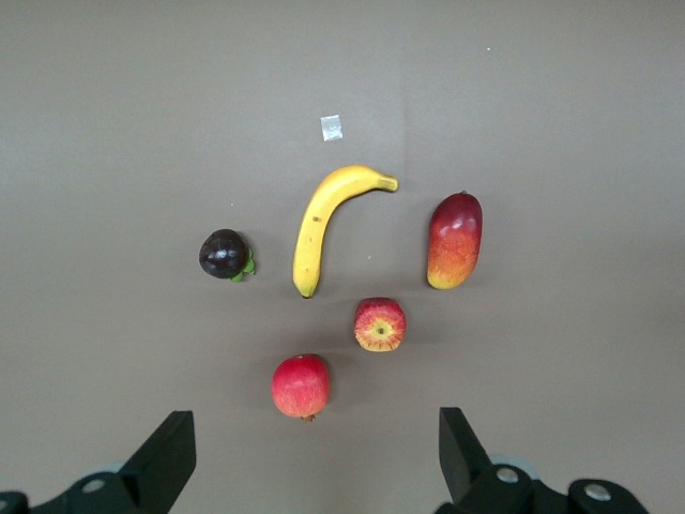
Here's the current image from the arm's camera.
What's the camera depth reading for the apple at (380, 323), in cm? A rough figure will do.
The depth is 50 centimetres.

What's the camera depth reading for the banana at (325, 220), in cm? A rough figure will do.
The depth is 51 centimetres.

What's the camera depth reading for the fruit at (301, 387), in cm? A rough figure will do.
The depth is 52 centimetres.

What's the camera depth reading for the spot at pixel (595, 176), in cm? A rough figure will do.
The depth is 53 centimetres.

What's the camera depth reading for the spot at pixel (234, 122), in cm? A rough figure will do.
The depth is 53 centimetres.

